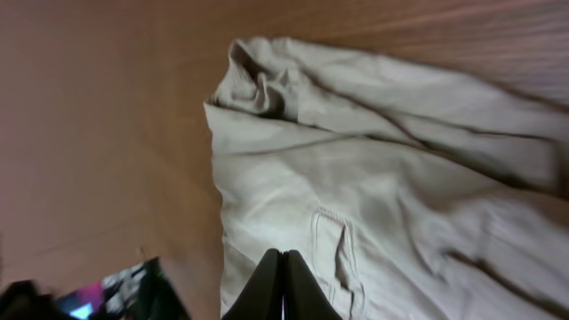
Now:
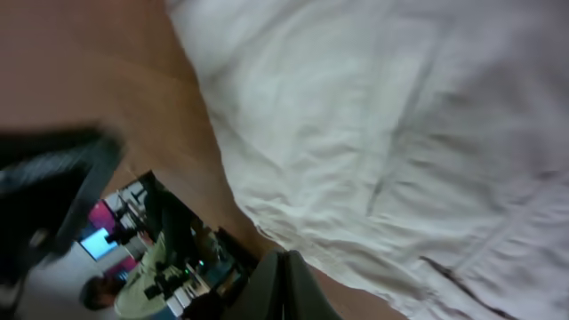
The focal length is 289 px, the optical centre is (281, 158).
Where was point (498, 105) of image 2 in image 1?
[424, 288]
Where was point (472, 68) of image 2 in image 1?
[406, 258]
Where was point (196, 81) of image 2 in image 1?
[219, 203]
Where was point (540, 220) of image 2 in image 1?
out of view
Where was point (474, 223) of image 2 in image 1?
out of view
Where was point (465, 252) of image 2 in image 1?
out of view
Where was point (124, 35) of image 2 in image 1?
[171, 151]
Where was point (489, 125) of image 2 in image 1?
[420, 302]
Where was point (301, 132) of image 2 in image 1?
hidden
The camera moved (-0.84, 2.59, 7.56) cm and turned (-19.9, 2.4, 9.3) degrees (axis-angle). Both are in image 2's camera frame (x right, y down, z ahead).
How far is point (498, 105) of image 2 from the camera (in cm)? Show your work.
In image 1: (424, 288)
Lens distortion: small
With the camera's turn undone = (424, 288) rotated by (19.9, -2.4, -9.3) degrees = (409, 158)
Shift in x = 409 − 498 = -89 px
Pixels from centre = 409 − 281 = 128 px
Depth = (focal length × move right − pixels from centre × move ahead) / shift = (289 × (-0.84) − 128 × 7.56) / (-89) = (-242.76 − 967.68) / (-89) = -1210.44 / (-89) = 13.6 cm
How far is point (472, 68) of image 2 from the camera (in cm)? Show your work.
In image 1: (406, 258)
Lens distortion: small
With the camera's turn undone = (406, 258) rotated by (19.9, -2.4, -9.3) degrees = (392, 135)
Shift in x = 392 − 472 = -80 px
Pixels from centre = 392 − 281 = 111 px
Depth = (focal length × move right − pixels from centre × move ahead) / shift = (289 × (-0.84) − 111 × 7.56) / (-80) = (-242.76 − 839.16) / (-80) = -1081.92 / (-80) = 13.5 cm
